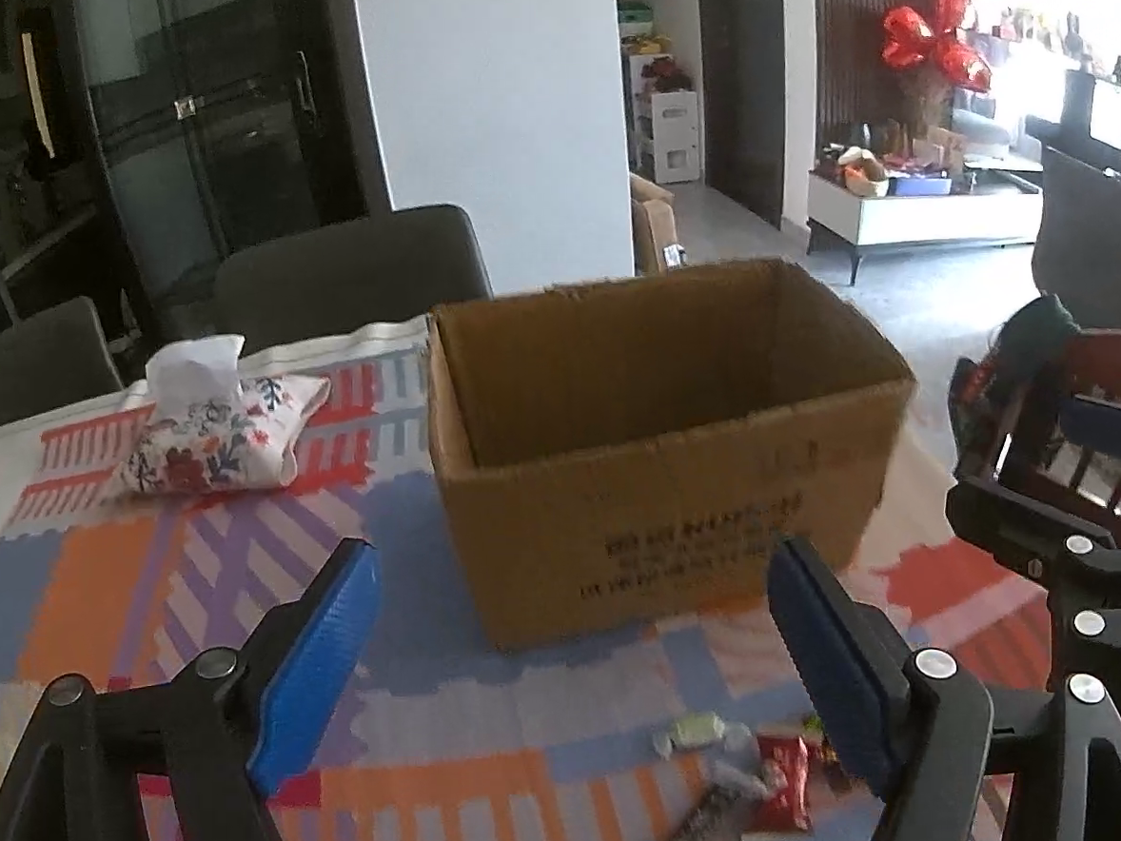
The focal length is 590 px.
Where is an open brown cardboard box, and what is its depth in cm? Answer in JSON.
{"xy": [657, 446], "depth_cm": 23.1}
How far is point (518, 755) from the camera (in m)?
0.260
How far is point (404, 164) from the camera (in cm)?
125.6
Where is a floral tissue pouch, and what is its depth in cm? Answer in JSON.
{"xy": [219, 433], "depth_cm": 42.0}
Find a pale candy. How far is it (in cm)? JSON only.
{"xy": [700, 730], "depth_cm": 25.5}
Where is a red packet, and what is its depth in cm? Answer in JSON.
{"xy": [790, 790], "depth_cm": 21.2}
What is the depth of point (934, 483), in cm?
37.7
